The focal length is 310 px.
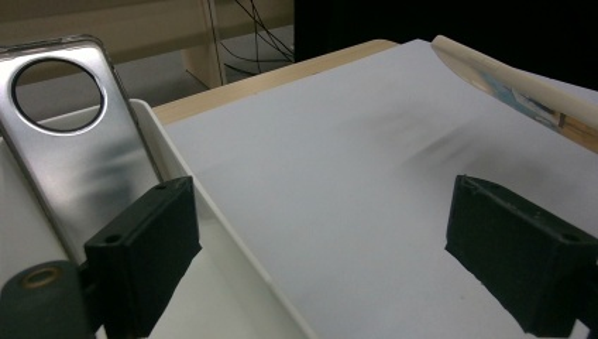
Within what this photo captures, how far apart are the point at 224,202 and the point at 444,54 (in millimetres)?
244

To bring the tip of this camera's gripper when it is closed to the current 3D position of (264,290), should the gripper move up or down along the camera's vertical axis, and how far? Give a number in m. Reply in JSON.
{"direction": "down", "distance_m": 0.046}

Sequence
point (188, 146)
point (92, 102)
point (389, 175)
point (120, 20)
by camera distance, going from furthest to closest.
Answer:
1. point (92, 102)
2. point (120, 20)
3. point (188, 146)
4. point (389, 175)

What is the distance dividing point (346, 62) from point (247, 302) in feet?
1.690

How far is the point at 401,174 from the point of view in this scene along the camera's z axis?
317mm

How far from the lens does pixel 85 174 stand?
225 millimetres

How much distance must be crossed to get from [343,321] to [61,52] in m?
0.274

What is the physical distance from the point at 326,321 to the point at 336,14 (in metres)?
1.456

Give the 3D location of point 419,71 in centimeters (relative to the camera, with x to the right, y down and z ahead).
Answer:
(20.6, -16.7, 51.7)

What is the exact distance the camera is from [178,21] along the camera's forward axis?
149.0 cm

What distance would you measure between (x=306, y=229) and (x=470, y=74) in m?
0.203

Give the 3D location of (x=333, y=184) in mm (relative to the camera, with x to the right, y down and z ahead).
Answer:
(35, 14, 305)

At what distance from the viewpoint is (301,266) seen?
235 mm

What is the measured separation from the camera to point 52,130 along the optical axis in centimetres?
21.6

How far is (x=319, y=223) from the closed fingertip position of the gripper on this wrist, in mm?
158

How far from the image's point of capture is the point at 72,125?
226 mm

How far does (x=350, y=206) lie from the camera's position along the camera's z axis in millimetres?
282

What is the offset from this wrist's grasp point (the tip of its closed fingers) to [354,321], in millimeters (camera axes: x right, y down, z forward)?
(28, 93, 90)

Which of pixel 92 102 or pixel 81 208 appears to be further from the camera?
pixel 92 102

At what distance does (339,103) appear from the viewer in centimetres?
43.1

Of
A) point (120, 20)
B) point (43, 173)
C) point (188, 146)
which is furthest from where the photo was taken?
point (120, 20)

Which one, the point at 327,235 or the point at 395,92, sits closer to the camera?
the point at 327,235

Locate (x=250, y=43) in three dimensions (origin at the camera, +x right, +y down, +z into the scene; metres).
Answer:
(-0.362, -0.959, 2.310)

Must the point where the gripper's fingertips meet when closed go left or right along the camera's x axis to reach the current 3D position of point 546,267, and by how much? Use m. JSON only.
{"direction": "right", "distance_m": 0.044}

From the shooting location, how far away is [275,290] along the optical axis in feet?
0.400

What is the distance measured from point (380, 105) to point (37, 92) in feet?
7.621

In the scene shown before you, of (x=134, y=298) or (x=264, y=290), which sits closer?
(x=134, y=298)
